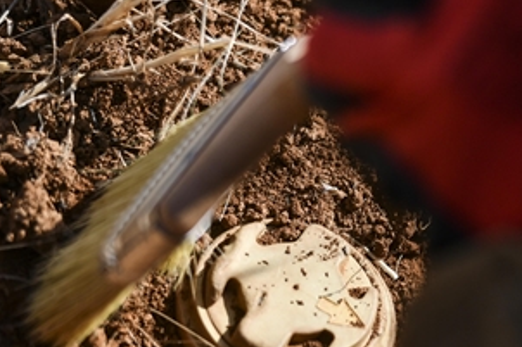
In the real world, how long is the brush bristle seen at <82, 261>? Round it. 10 centimeters
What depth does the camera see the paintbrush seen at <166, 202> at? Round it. 61 centimeters
